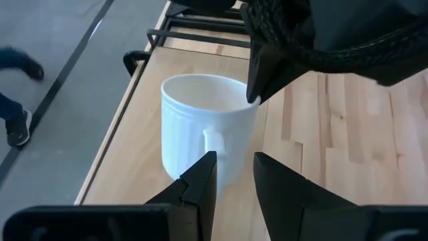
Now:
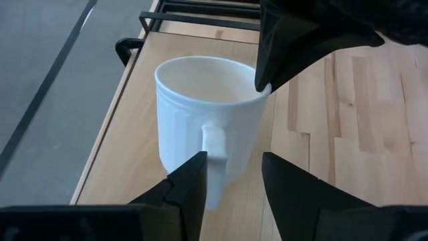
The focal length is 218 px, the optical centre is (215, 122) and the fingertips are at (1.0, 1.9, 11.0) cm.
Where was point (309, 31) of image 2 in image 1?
[285, 56]
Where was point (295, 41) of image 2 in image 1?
[278, 62]
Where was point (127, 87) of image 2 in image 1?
[133, 96]
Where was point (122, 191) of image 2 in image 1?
[125, 191]
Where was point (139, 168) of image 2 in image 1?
[142, 169]
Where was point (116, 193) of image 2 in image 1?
[119, 194]
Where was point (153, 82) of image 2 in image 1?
[158, 93]
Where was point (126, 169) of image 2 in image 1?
[130, 171]
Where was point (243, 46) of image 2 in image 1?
[239, 62]
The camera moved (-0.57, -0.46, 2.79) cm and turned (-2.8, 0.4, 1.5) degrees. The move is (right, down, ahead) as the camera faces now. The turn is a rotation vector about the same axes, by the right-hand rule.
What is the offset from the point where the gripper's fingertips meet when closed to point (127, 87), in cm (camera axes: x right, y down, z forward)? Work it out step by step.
Same point in image 1: (133, 96)
Lens distortion: small
Without the rotation = (133, 96) rotated by (2.8, -0.4, -1.5) degrees = (130, 87)
Shift in x = 130 - 127 = 3 px, too small to triangulate
Depth by eye ~ 29.4 cm
Right of the camera ~ -12.0 cm
Down from the camera ~ -4.8 cm
Offset = (right, down, depth) - fingertips = (-12.0, -4.8, 29.4) - (1.0, 1.9, 11.0) = (-13.0, -6.7, 18.4) cm
Would closing now pinch that exact spot? no
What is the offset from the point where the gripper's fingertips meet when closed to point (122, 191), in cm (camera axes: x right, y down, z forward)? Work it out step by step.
Same point in image 1: (125, 191)
Lens distortion: small
Without the rotation = (125, 191) rotated by (2.8, -0.4, -1.5) degrees = (126, 182)
Shift in y = 182 - 191 = -9 px, too small to triangulate
Depth by eye ~ 23.6 cm
Right of the camera = (x - centre x) * depth / focal length = (122 - 215) * 23.6 / 218 = -10.1 cm
Down from the camera = (y - centre y) * depth / focal length = (191 - 122) * 23.6 / 218 = 7.5 cm
Offset = (right, down, depth) - fingertips = (-10.1, 7.5, 23.6) - (1.0, 1.9, 11.0) = (-11.1, 5.6, 12.6) cm
Would closing now pinch that exact spot? no
